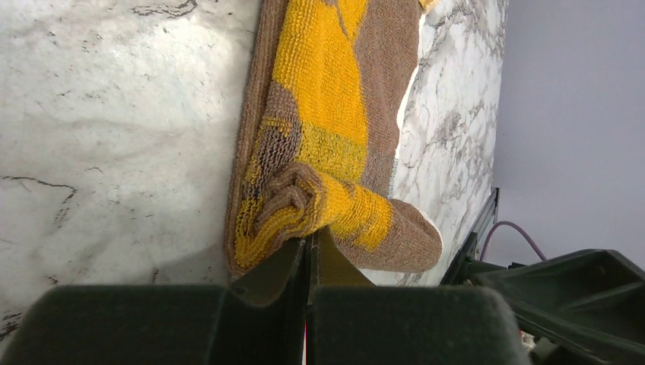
the surface at column 92, row 115 depth (from camera): 8.5 centimeters
viewer distance to the surface at column 468, row 109: 42.9 centimeters
distant one of the surface at column 614, row 144, the surface at column 509, row 226: The surface at column 509, row 226
distance the surface at column 582, row 336 to the surface at column 204, row 189: 16.6 centimeters
